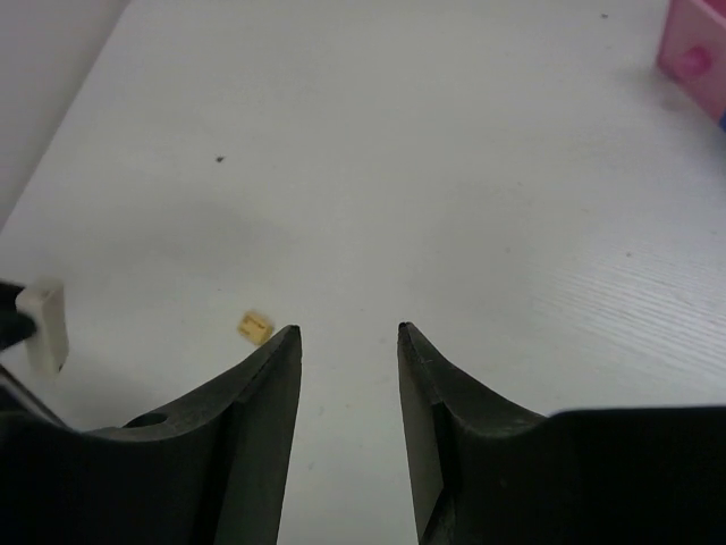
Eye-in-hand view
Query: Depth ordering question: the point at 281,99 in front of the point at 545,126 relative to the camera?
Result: no
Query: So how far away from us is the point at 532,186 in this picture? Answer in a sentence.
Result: Measured from the camera, the point at 532,186 is 0.376 m away.
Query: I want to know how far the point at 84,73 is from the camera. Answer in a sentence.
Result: By my estimate, the point at 84,73 is 0.725 m from the camera.
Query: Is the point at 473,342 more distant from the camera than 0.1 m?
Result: yes
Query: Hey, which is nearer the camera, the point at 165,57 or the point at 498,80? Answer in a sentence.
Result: Between the point at 165,57 and the point at 498,80, the one closer to the camera is the point at 498,80.
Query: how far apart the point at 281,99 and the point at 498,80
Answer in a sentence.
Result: Between the point at 281,99 and the point at 498,80, the distance is 0.248 m.
